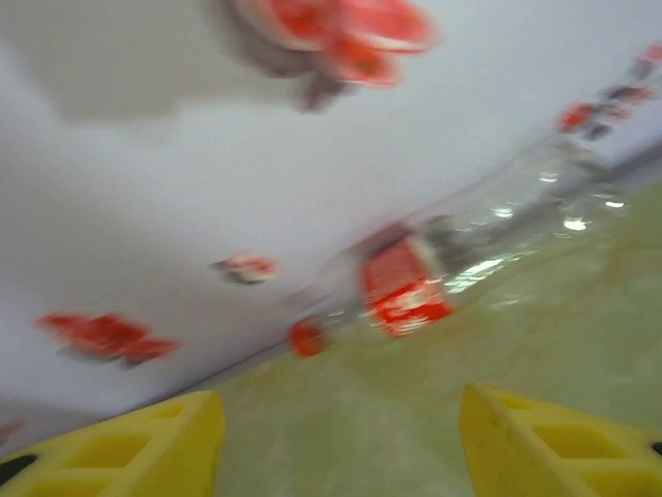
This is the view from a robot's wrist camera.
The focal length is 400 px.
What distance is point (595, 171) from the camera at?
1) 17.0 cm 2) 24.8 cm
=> 2) 24.8 cm
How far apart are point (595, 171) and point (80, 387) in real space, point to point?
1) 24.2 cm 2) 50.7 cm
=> 2) 50.7 cm
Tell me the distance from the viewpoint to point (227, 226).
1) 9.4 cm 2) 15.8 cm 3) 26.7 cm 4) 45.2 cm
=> 3) 26.7 cm
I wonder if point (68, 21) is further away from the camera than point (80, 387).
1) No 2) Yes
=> 1) No
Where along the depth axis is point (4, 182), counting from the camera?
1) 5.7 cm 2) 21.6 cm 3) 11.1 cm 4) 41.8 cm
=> 2) 21.6 cm
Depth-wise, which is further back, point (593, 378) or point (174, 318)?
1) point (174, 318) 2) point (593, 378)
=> 1) point (174, 318)
